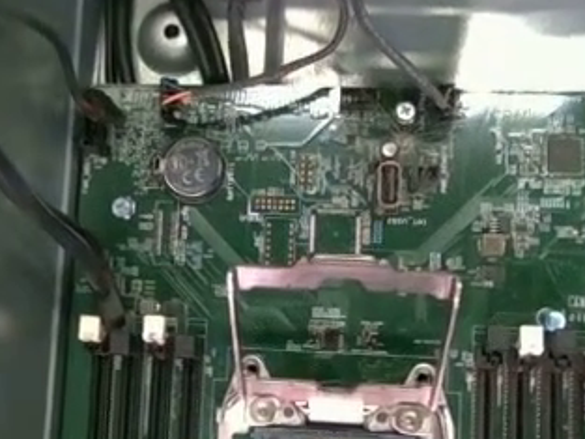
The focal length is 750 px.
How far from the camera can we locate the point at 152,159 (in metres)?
0.252

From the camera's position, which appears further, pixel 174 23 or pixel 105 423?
pixel 174 23

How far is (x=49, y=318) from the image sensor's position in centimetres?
23.8

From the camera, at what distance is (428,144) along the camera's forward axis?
25.1 cm

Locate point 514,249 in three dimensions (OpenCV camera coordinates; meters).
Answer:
(0.072, 0.010, 0.246)

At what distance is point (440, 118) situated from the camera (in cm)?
25.1

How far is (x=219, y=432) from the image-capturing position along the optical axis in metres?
0.240

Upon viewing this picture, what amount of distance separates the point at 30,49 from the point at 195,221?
76 millimetres

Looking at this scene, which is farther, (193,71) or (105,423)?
(193,71)

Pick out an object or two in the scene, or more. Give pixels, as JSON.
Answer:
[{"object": "cpu cover", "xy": [344, 277]}]

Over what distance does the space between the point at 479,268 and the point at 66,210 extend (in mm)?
138

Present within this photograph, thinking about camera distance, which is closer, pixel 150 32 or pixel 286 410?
pixel 286 410

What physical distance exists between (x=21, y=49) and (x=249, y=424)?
0.442 feet

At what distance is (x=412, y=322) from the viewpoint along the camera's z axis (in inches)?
9.60

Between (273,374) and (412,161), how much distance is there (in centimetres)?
8.4

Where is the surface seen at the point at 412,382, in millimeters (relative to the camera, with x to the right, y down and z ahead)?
(38, 52, 240)

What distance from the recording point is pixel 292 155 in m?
0.253

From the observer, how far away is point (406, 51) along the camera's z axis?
27.2 cm
